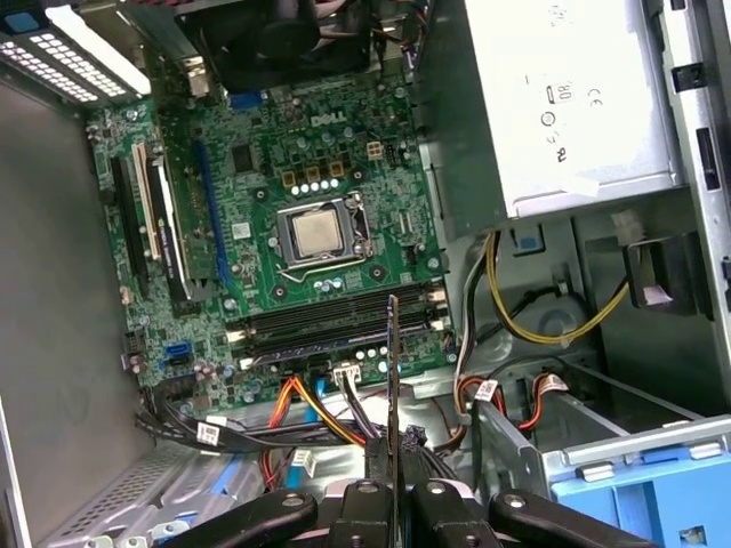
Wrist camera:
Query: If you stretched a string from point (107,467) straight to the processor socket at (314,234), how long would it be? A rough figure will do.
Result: Roughly 0.21 m.
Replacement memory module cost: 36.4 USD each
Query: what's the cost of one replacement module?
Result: One replacement module costs 36.4 USD.
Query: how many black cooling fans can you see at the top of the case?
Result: There is one black fan.
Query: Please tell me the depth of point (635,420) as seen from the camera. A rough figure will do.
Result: Around 0.23 m.
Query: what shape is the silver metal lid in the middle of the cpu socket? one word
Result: Square
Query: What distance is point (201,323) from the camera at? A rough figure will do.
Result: About 0.34 m.
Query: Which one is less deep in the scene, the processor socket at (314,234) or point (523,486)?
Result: It looks like point (523,486) is nearer.
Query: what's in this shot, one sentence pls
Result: A black gripper holds a thin strip edge-on inside an open desktop PC, above a green Dell motherboard with cables and a power supply around it.
